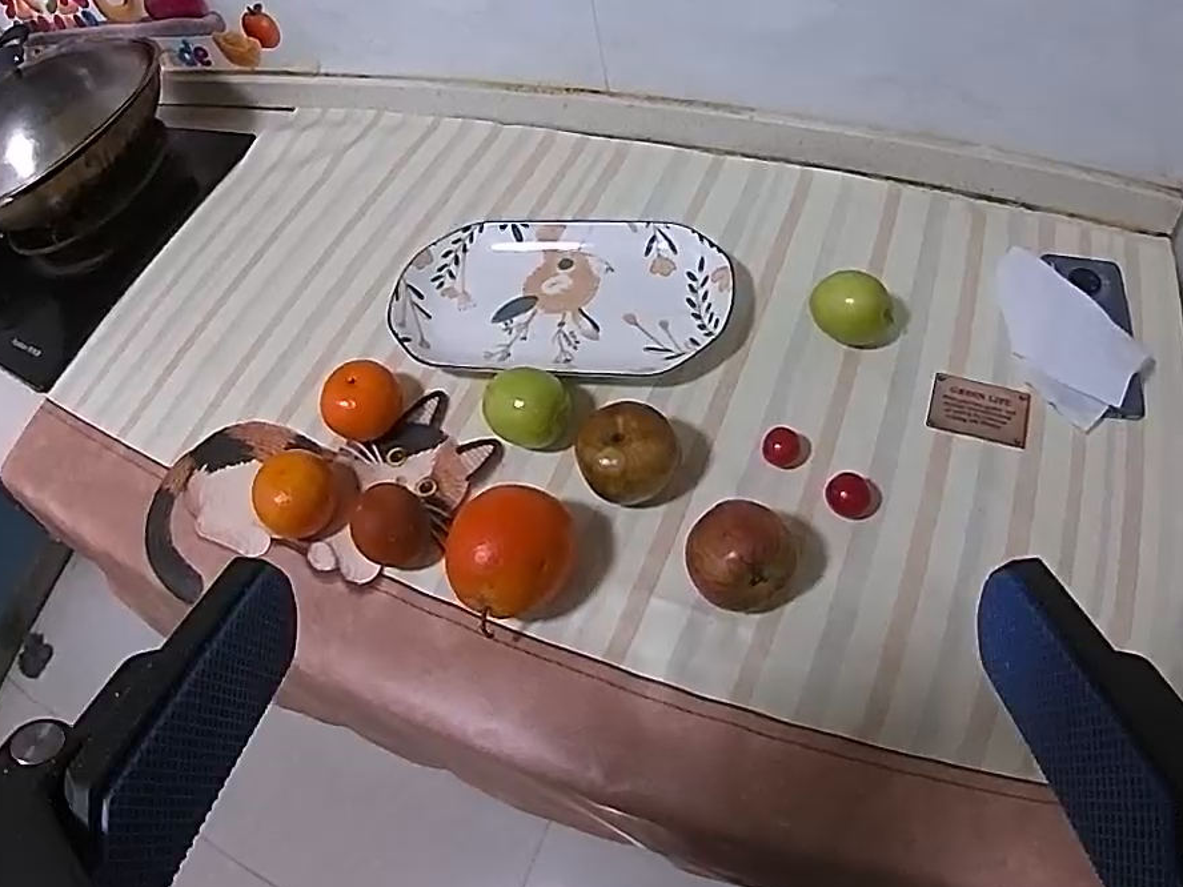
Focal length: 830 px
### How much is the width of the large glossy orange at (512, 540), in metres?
0.076 metres

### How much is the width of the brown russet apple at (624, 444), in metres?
0.064 metres

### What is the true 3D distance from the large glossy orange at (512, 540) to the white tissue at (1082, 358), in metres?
0.409 metres

